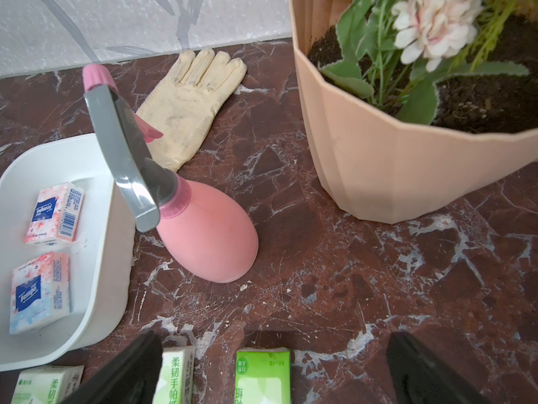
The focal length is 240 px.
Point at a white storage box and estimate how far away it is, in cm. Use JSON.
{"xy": [91, 321], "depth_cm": 23.1}
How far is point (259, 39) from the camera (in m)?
0.442
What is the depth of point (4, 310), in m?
0.284
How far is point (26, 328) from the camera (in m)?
0.269
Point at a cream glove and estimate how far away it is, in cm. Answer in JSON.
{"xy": [181, 107], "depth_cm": 39.2}
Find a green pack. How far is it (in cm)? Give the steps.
Pixel: (261, 376)
Edge pixels: (235, 381), (289, 381)
Size in pixels = 289 − 235 = 54 px
Physical size ≈ 5.1 cm
Depth = focal length × physical size / size in pixels = 240 × 5.1 / 54 = 22.7 cm
